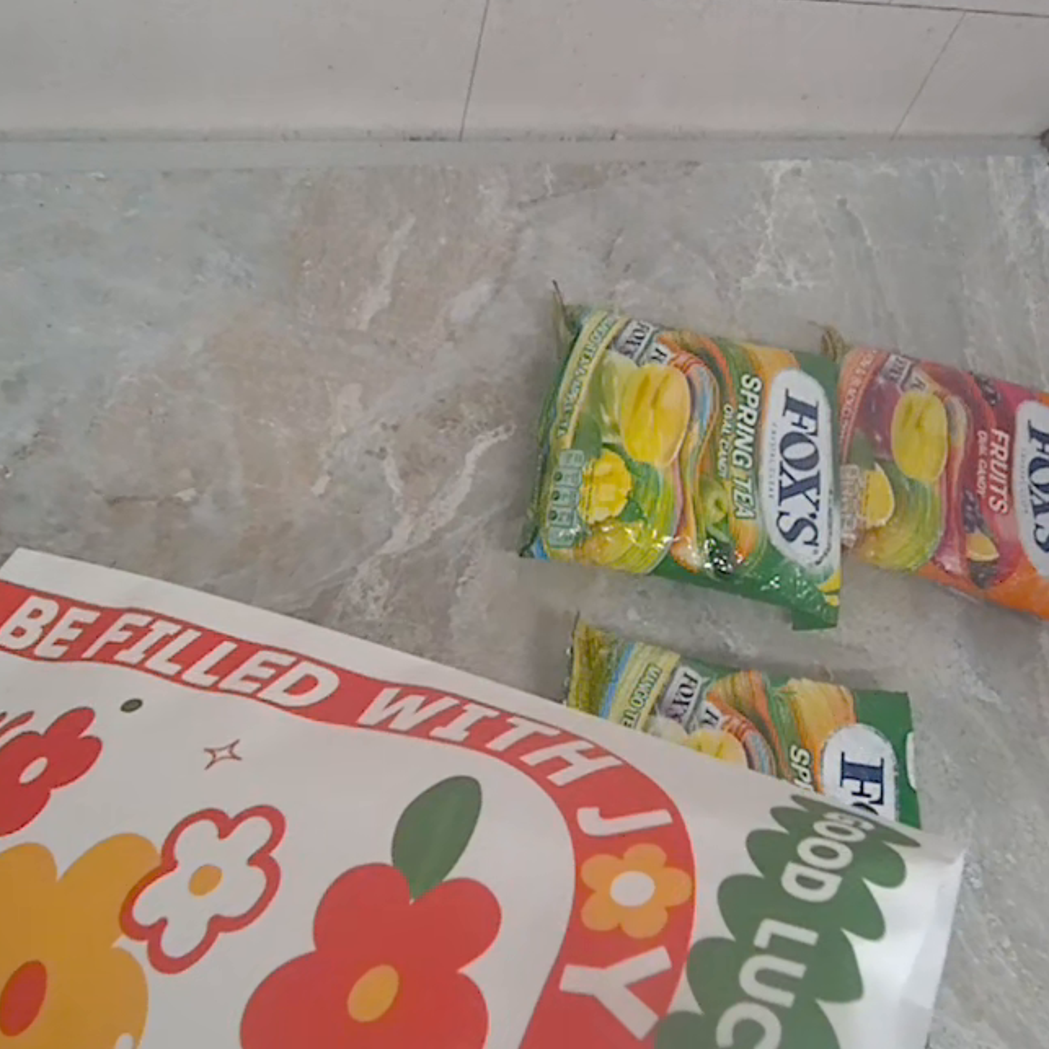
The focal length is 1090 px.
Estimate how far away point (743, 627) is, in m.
0.500
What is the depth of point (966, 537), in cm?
54.1
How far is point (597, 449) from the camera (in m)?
0.500
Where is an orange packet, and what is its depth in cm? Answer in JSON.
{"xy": [976, 475], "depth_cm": 55.1}
